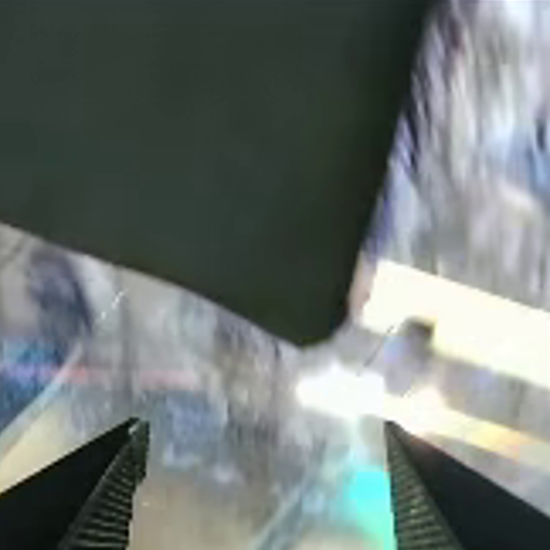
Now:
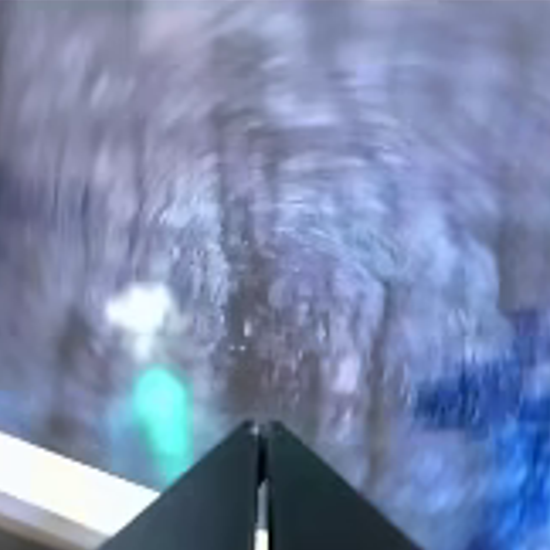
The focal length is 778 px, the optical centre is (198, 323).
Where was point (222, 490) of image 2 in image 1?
on the gripper
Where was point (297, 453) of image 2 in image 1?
on the gripper
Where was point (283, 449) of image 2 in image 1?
on the gripper
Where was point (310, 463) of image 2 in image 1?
on the gripper
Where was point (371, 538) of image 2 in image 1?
on the gripper
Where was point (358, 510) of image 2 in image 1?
on the gripper
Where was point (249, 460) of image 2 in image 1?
on the gripper
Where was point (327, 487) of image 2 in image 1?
on the gripper
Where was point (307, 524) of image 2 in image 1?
on the gripper
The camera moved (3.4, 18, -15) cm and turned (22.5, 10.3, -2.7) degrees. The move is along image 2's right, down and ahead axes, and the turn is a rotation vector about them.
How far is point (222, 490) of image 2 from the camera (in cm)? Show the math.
Match in image 1: it moves with the camera, so can't triangulate
Estimated depth ≈ 12.8 cm
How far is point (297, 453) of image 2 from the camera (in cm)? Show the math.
Match in image 1: it moves with the camera, so can't triangulate
Estimated depth ≈ 14.5 cm
